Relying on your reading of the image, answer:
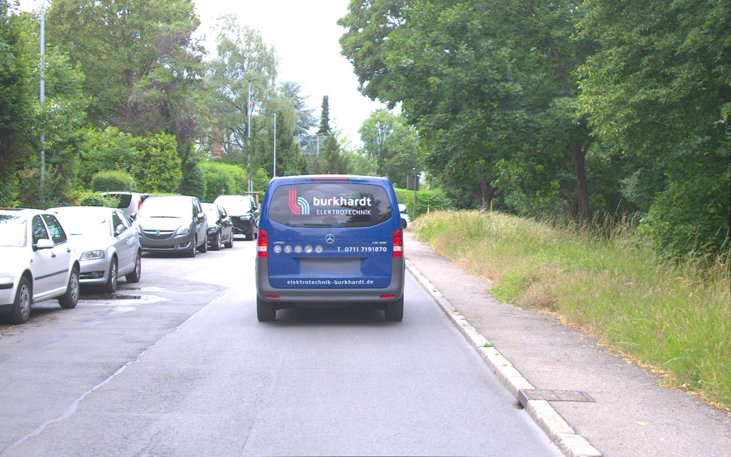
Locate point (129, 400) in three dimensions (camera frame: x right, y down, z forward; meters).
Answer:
(-1.81, 1.36, 10.09)

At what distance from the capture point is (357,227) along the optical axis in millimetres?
15299

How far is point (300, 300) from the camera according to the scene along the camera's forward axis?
50.2 ft

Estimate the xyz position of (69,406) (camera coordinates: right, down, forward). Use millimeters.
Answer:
(-2179, 1346, 9679)

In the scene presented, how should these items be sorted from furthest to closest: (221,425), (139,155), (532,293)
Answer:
(139,155)
(532,293)
(221,425)

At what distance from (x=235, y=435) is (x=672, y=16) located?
13.1m

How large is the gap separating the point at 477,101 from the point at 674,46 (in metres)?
15.3

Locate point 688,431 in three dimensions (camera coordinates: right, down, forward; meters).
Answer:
(2.13, 1.35, 8.53)

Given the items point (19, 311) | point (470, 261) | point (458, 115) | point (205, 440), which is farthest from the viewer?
point (458, 115)

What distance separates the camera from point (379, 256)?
15.4m

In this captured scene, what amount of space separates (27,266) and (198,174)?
196 feet

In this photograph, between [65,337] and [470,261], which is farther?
[470,261]

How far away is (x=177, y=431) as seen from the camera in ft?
28.3

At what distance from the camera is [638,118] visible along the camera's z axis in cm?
1929

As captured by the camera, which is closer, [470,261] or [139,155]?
[470,261]

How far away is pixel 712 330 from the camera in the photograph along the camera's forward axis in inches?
417

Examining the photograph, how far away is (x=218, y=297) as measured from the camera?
20206mm

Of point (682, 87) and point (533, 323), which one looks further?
point (682, 87)

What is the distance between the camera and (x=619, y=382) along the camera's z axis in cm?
1074

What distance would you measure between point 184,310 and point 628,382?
27.6 ft

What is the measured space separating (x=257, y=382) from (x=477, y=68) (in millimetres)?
23762

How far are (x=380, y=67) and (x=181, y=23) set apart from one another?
1544 cm

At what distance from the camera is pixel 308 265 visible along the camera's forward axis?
15.4m
